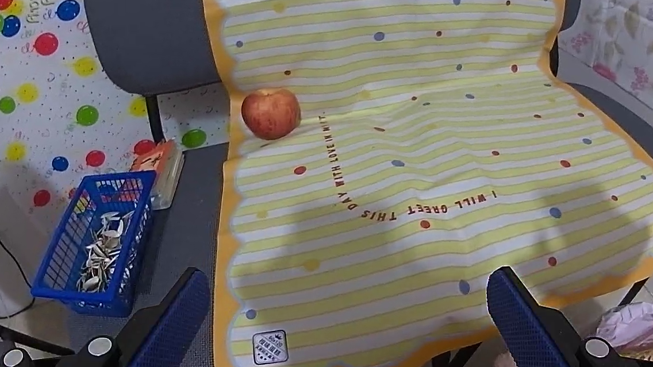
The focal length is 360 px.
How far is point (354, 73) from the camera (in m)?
0.507
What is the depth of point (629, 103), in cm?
62.5
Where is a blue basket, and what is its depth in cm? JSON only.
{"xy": [99, 243], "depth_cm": 32.2}
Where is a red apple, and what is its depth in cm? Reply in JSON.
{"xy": [270, 114], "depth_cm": 45.4}
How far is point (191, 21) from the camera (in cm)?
41.5
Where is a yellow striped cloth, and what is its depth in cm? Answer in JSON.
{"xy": [401, 128], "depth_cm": 47.9}
